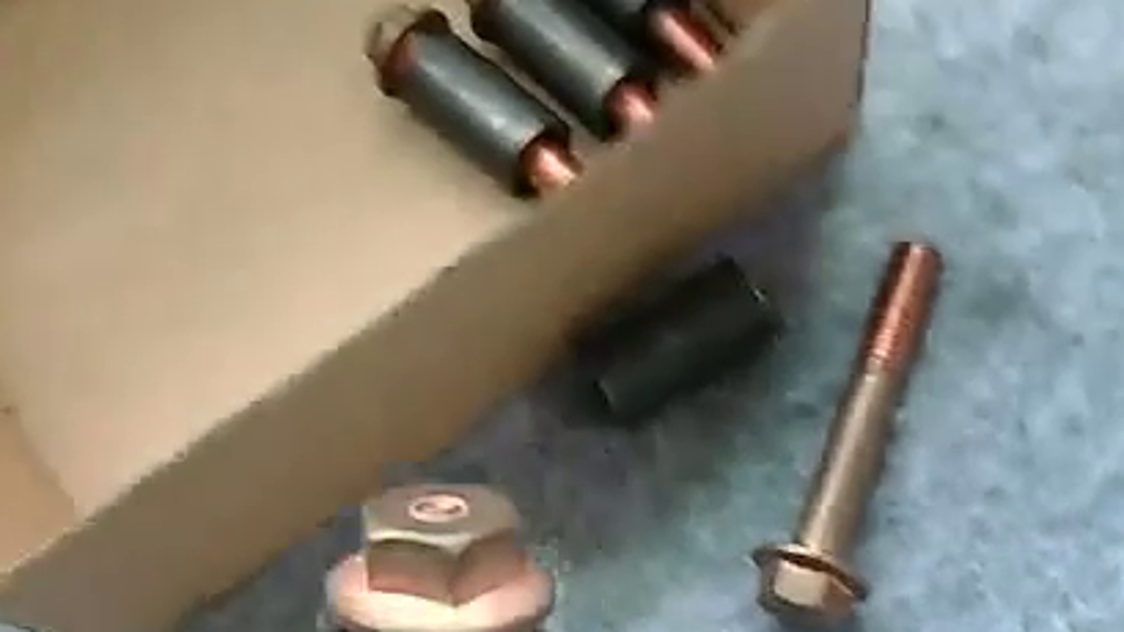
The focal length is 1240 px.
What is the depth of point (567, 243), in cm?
20.5
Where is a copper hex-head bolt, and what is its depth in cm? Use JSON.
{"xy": [814, 586], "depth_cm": 20.7}
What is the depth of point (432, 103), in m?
0.25
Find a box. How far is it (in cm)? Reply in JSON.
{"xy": [114, 270], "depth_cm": 26.3}
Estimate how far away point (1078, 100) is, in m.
0.23
